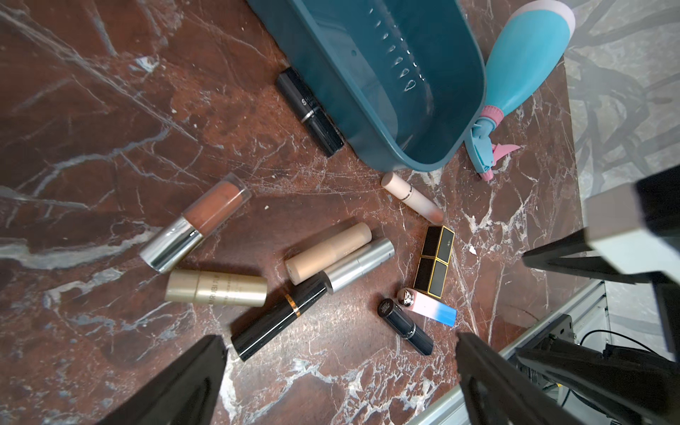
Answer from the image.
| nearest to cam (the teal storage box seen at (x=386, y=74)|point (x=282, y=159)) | point (x=282, y=159) |
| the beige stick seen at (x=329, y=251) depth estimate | 20.8 centimeters |
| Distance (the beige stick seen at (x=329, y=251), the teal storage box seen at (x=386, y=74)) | 19.7 centimeters |
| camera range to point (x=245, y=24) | 19.9 centimeters |
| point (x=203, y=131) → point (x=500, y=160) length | 40.8 centimeters |
